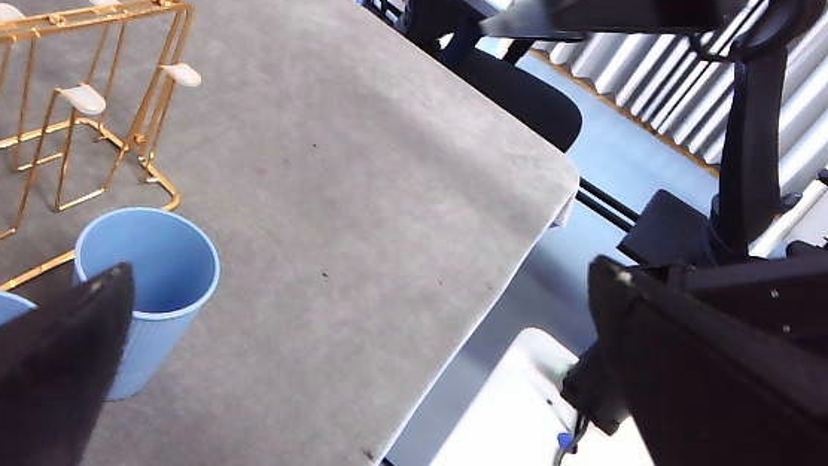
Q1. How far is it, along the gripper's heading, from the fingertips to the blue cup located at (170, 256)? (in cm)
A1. 27.8 cm

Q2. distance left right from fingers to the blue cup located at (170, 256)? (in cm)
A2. 12.7 cm to the left

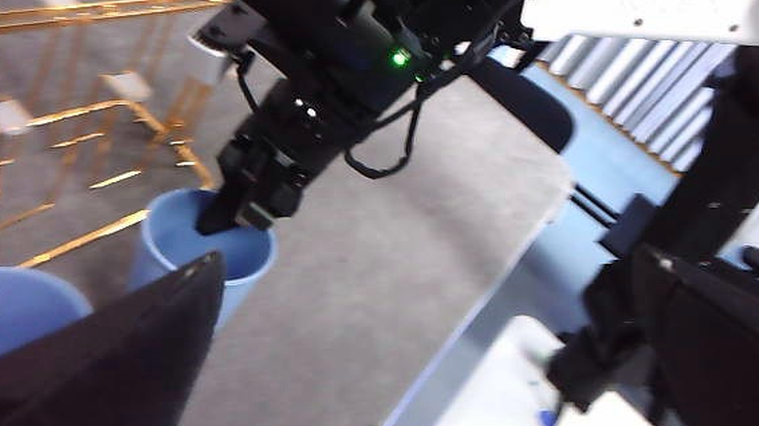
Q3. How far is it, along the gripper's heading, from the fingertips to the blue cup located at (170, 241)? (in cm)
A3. 23.6 cm

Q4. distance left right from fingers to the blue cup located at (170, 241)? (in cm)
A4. 16.9 cm to the left

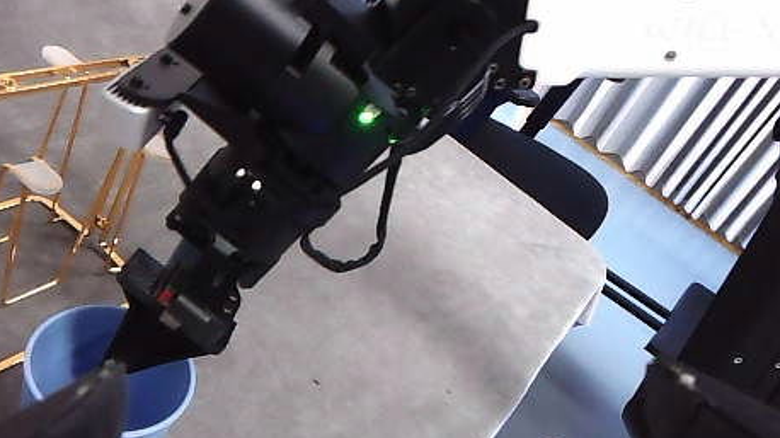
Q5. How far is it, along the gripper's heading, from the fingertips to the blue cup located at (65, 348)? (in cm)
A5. 25.0 cm

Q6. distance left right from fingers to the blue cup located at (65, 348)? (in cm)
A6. 17.1 cm to the left

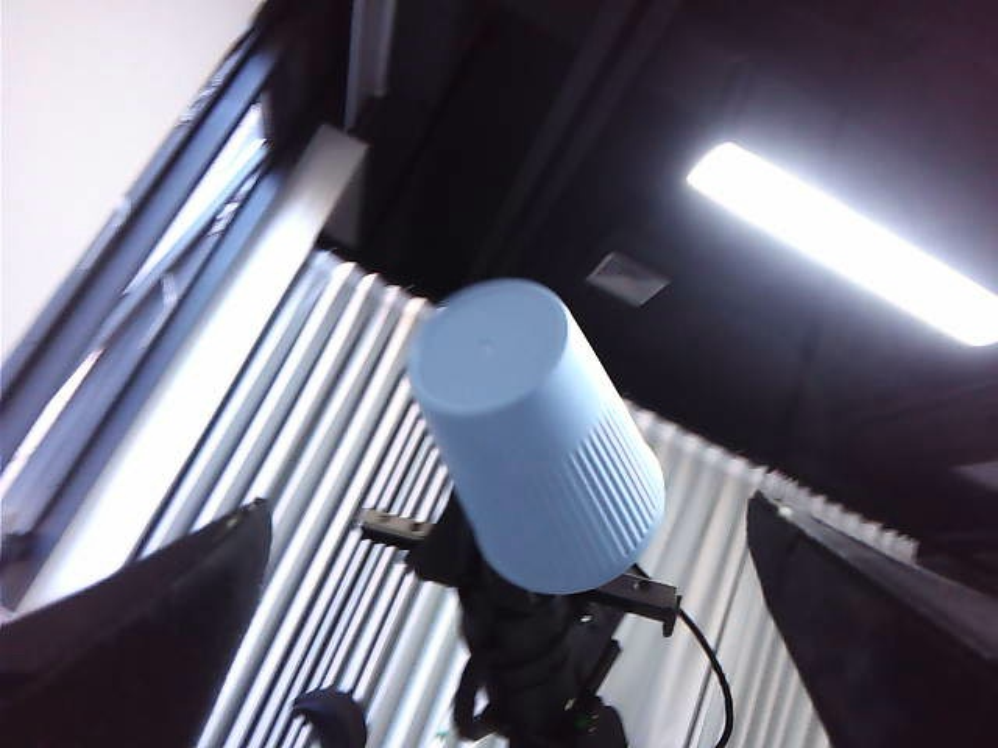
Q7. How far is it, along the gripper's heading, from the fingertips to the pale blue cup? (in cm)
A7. 10.3 cm

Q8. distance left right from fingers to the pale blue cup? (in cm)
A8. 1.6 cm to the right

